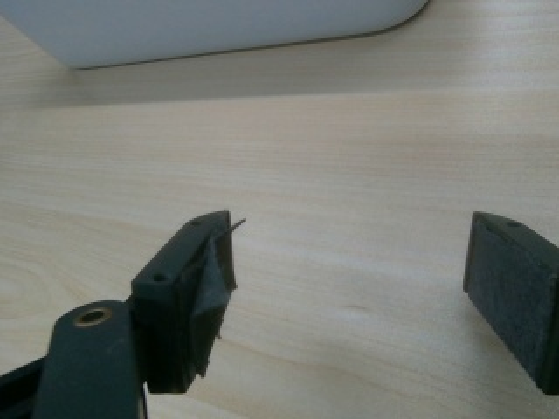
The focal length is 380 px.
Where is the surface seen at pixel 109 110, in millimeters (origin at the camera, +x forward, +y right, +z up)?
(270, -116, 68)

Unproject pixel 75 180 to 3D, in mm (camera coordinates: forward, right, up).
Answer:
(246, -125, 18)

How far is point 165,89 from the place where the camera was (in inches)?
9.97

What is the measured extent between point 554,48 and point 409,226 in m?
0.098

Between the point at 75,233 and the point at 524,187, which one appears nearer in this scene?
the point at 524,187

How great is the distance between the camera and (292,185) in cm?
17.4

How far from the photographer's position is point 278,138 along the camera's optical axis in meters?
0.191

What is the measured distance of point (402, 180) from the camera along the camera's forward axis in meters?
0.150

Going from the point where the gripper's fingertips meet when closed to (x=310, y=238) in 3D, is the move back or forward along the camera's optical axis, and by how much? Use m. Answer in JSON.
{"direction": "forward", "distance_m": 0.046}

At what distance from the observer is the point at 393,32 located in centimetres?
19.1

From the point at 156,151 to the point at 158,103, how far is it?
0.135ft

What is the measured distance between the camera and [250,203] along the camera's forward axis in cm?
18.0

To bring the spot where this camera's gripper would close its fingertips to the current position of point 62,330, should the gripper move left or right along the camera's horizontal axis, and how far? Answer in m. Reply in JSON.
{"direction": "left", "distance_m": 0.054}

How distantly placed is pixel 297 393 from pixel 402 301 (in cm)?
4.8

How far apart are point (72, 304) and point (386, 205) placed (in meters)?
0.159

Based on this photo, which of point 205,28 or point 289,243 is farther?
point 205,28

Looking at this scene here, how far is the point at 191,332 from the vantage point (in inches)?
2.86

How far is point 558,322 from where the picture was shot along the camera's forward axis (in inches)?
2.72

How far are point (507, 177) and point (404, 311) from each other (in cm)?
6.2

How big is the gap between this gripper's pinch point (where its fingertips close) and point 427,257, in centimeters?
4.1

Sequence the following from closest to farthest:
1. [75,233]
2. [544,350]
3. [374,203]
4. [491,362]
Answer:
[544,350] < [491,362] < [374,203] < [75,233]

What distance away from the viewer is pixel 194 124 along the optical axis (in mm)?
224

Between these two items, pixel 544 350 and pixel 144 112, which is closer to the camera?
pixel 544 350

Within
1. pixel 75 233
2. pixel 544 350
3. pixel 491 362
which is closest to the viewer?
pixel 544 350

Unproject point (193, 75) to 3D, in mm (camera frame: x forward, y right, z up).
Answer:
(249, -55, 86)

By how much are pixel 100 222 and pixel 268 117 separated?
0.352ft

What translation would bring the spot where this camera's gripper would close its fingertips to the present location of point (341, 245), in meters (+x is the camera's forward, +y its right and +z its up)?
(0.038, 0.006, -0.006)
